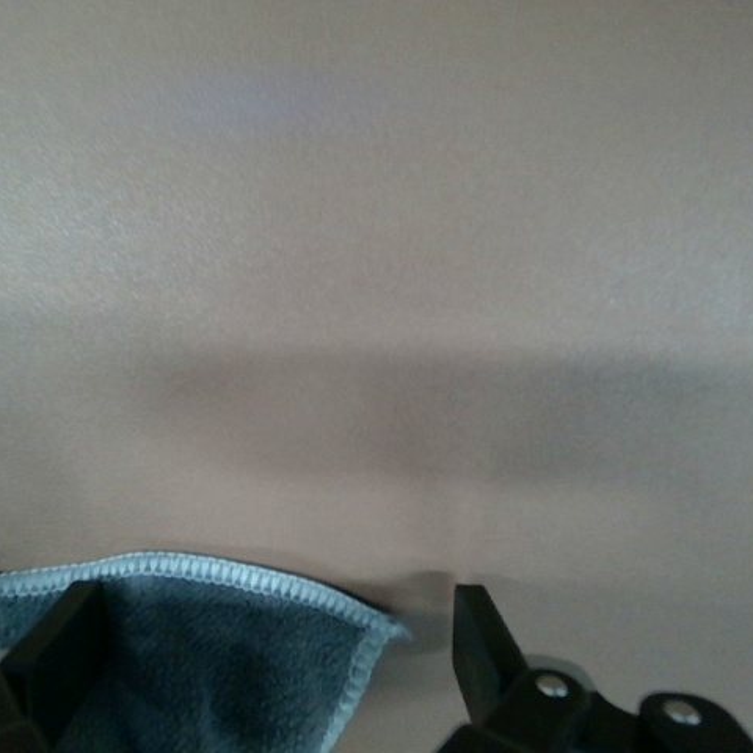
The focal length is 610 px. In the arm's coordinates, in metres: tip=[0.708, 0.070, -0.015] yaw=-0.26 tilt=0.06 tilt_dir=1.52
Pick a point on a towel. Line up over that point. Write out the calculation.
Towel: at (236, 658)
Going straight down, the gripper lands at: (285, 599)
Gap right in the picture ≈ -0.012 m
Gap up in the picture ≈ -0.009 m
Picture right, in the arm's axes = (cos(yaw), sin(yaw)) = (cos(-0.26), sin(-0.26)) = (0.966, -0.257)
Picture up, in the arm's axes = (-sin(yaw), cos(yaw)) = (0.257, 0.966)
Move = gap right × picture right + gap up × picture up = -0.012 × (0.966, -0.257) + (-0.009) × (0.257, 0.966) = (-0.014, -0.006) m
Goal = tip + move = (0.708, 0.070) + (-0.014, -0.006) = (0.694, 0.064) m
Length of the move = √((-0.014)² + (-0.006)²) = 0.015 m
Lined up to begin with (within 0.02 m)? 0.015 < 0.02, so yes
